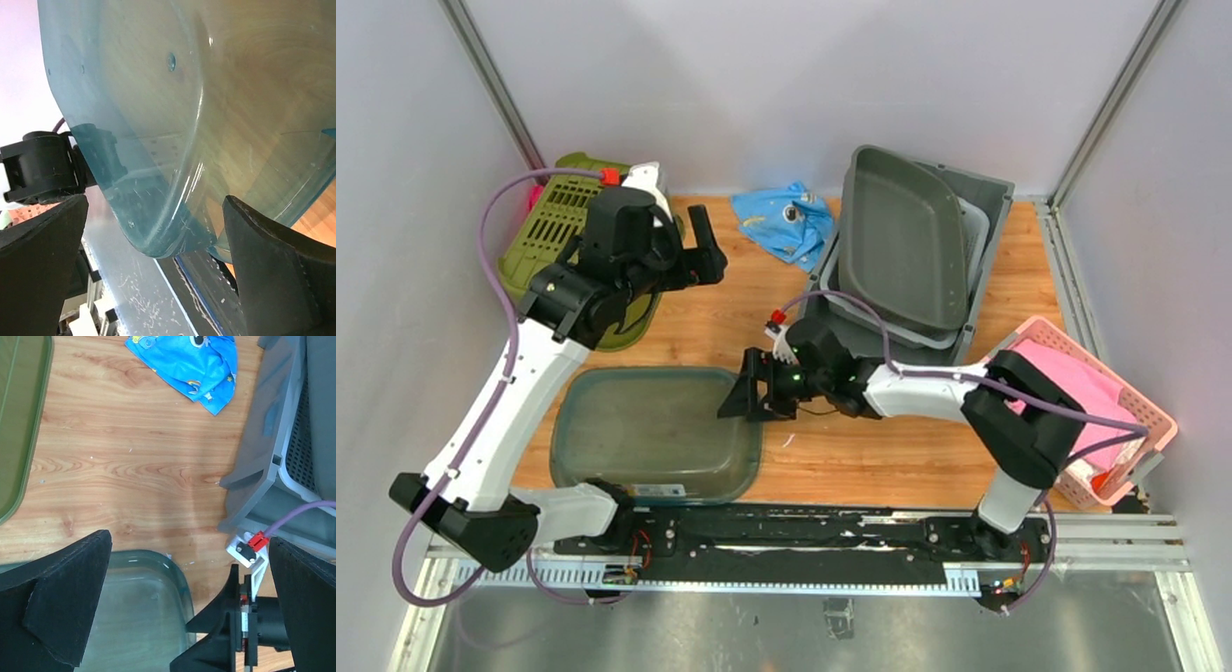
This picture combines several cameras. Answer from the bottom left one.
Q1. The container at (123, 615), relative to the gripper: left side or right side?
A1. left

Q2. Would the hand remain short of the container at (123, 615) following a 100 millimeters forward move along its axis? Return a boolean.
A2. False

